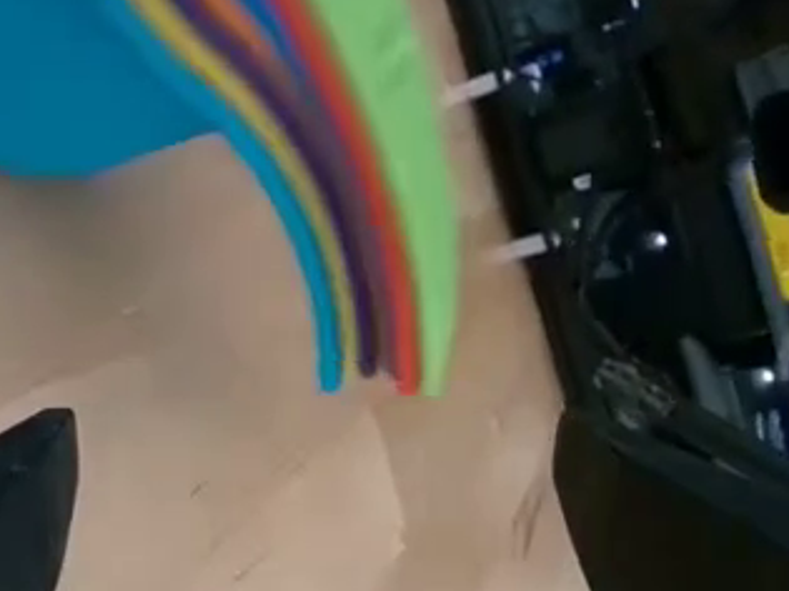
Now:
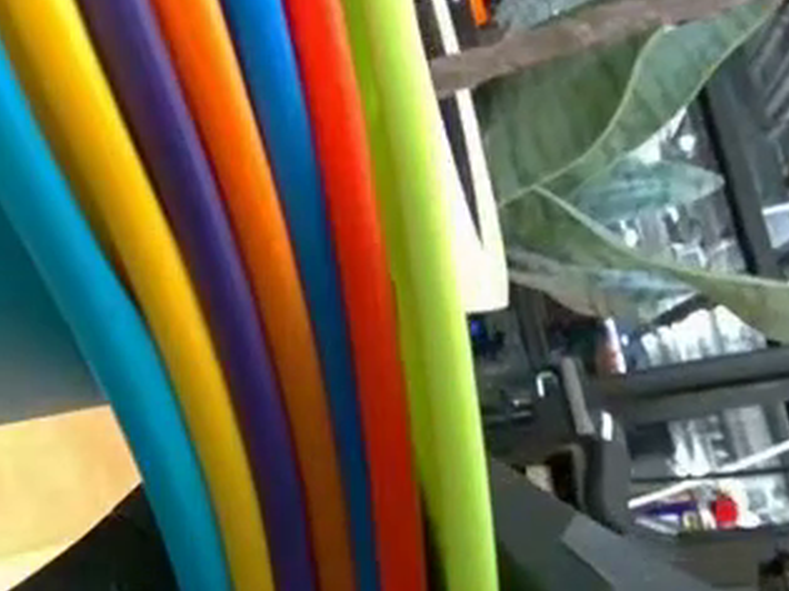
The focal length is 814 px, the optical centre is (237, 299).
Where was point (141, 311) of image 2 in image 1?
moved
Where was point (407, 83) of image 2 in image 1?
moved
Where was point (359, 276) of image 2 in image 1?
moved
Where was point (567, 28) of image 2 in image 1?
out of view
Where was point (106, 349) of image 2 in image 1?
moved
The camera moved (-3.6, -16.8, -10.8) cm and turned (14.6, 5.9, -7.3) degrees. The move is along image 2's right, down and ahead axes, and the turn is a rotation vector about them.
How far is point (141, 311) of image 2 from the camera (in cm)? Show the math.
Match in image 1: it moved, so can't triangulate
Depth ≈ 5.8 cm
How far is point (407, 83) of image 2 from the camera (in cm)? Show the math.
Match in image 1: it moved, so can't triangulate
Depth ≈ 5.5 cm
